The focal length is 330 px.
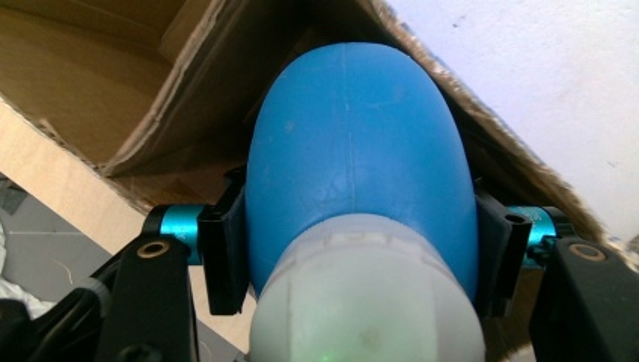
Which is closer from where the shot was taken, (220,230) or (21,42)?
(220,230)

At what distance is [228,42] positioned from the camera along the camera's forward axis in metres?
0.121

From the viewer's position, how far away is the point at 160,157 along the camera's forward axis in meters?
0.142

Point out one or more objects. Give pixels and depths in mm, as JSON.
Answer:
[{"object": "bottle", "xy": [362, 142], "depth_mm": 81}, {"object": "white cap", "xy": [366, 302], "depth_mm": 51}]

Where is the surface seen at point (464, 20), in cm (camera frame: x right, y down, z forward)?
(10.6, -11.6, 23.5)

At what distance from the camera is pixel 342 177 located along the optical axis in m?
0.078

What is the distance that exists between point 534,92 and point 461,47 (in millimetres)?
64

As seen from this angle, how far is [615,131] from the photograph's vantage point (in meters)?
0.241

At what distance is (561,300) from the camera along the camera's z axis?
6.3cm

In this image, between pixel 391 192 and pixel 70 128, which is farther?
pixel 70 128

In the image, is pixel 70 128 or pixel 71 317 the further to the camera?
pixel 70 128

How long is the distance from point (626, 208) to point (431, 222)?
0.277 metres

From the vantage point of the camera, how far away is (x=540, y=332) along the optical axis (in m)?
0.071

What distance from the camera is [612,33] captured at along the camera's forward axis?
226 millimetres

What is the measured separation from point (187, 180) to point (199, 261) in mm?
72

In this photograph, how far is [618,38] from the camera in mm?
227

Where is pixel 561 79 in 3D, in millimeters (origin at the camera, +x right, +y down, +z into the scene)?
(178, -74, 237)

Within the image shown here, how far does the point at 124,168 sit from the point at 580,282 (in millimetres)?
131
